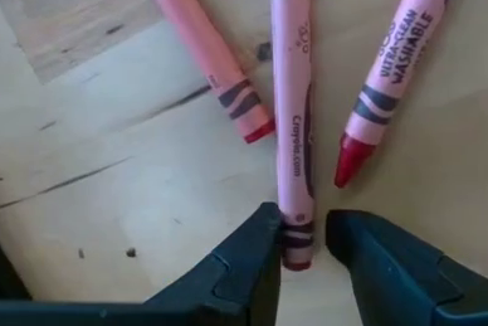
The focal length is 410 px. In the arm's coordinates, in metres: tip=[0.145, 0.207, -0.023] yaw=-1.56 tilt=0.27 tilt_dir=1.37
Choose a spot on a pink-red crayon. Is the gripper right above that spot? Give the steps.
Pink-red crayon: at (293, 199)
Where the gripper would land: (320, 224)
Gap right in the image ≈ -0.005 m
Gap up in the image ≈ 0.011 m
Image right, in the arm's axes = (cos(yaw), sin(yaw)) = (cos(-1.56), sin(-1.56)) = (0.011, -1.000)
Image up, in the arm's axes = (-sin(yaw), cos(yaw)) = (1.000, 0.011)
Move = gap right × image right + gap up × image up = -0.005 × (0.011, -1.000) + 0.011 × (1.000, 0.011) = (0.011, 0.005) m
Goal = tip + move = (0.145, 0.207) + (0.011, 0.005) = (0.156, 0.212) m
Length of the move = √(0.011² + 0.005²) = 0.012 m
Lined up (within 0.02 m)? 0.012 < 0.02, so yes
